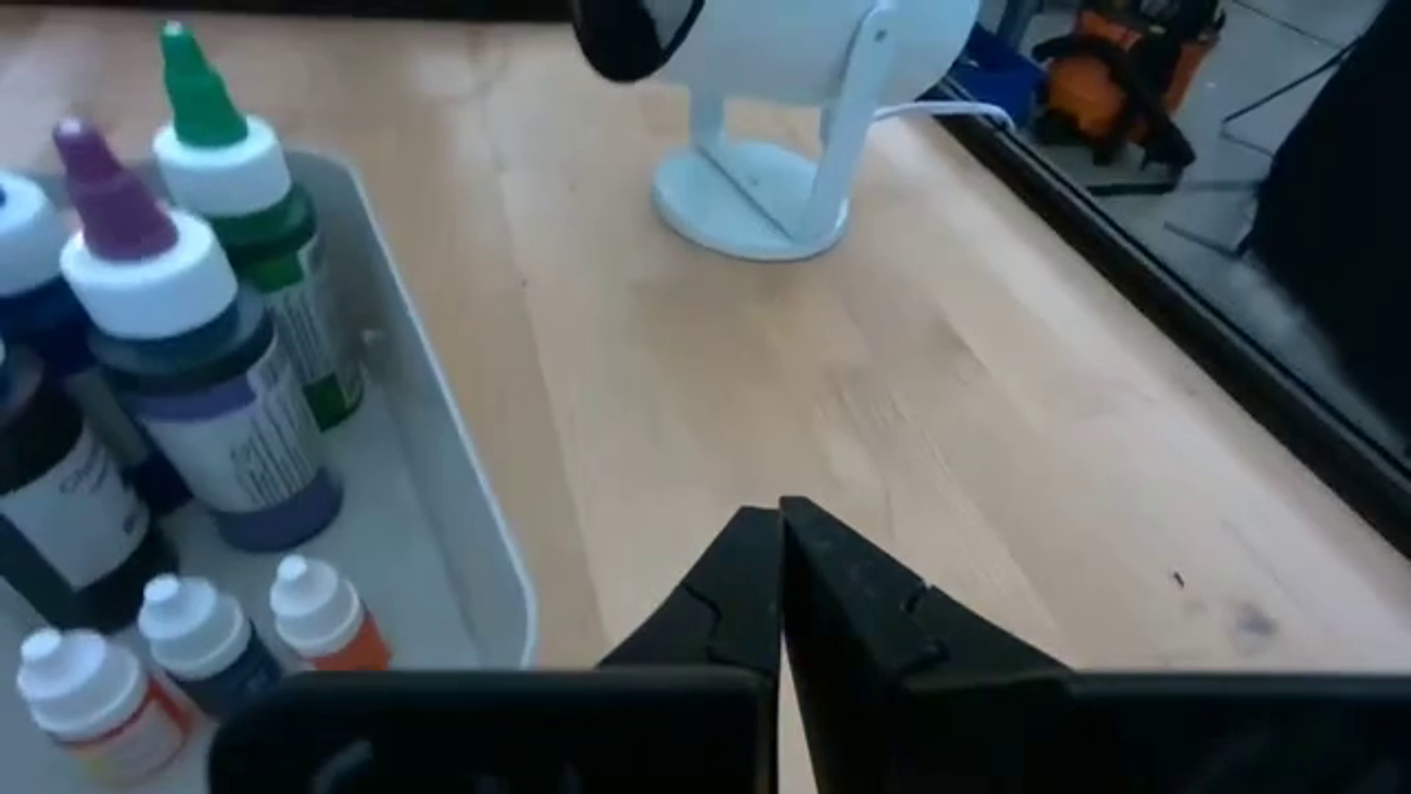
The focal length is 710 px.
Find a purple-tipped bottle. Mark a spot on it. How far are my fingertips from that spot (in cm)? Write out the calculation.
Where the fingertips would meet: at (779, 522), depth ≈ 10.9 cm
Purple-tipped bottle: at (184, 342), depth ≈ 15.6 cm
Ahead = object depth − fingertip depth = 15.6 − 10.9 = 4.7 cm
Right of the fingertips ≈ -12.7 cm
Down from the fingertips ≈ -3.1 cm
Straight-line distance = √(ahead² + right² + down²) = √(4.7² + (-12.7)² + (-3.1)²) = 13.9 cm
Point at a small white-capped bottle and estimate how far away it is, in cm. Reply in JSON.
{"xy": [212, 653], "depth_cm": 15.8}
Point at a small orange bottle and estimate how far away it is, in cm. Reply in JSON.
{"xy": [325, 625], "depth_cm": 16.6}
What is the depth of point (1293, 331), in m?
1.963
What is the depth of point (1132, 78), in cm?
231.5
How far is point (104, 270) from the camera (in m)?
0.144
